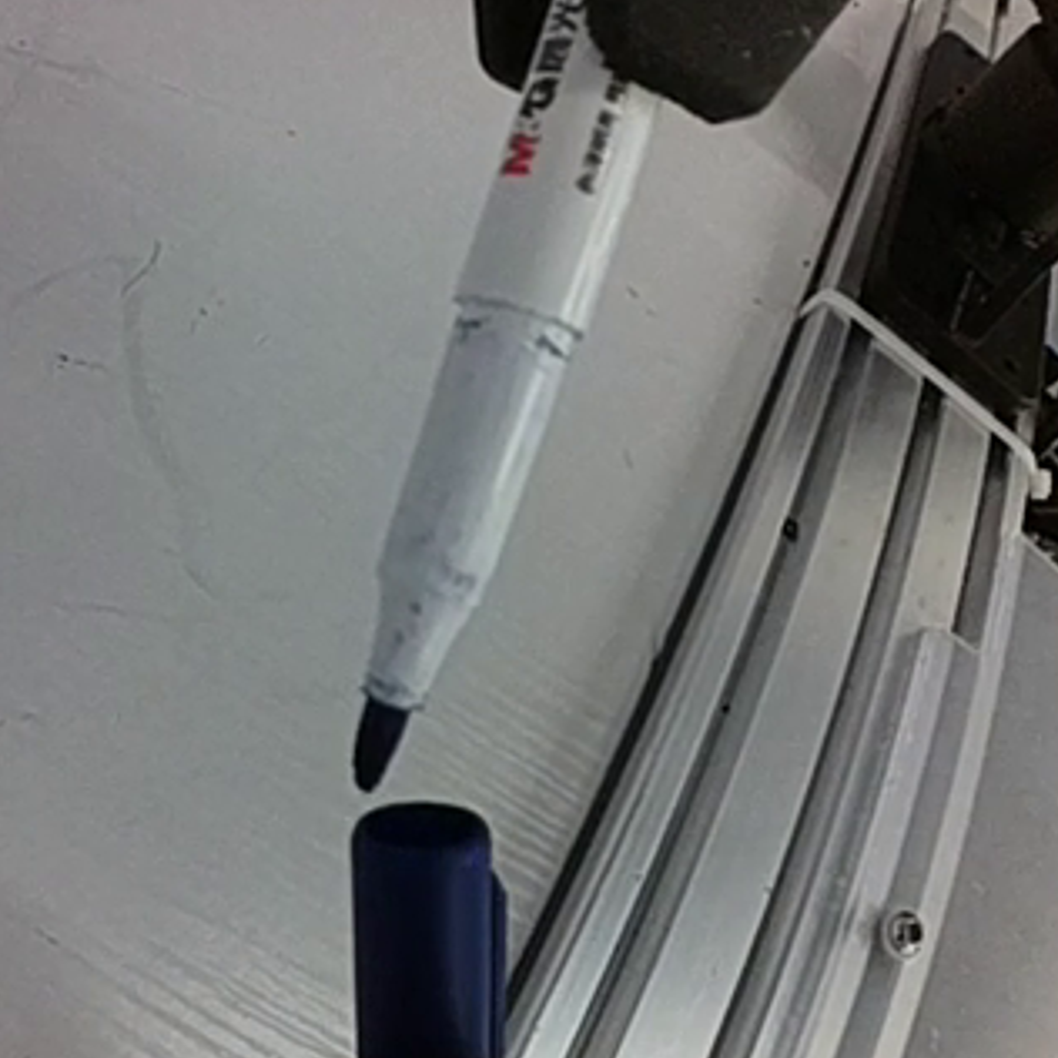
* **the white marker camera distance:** 7.8 cm
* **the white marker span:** 4.9 cm
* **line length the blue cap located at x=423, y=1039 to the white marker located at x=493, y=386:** 5.1 cm
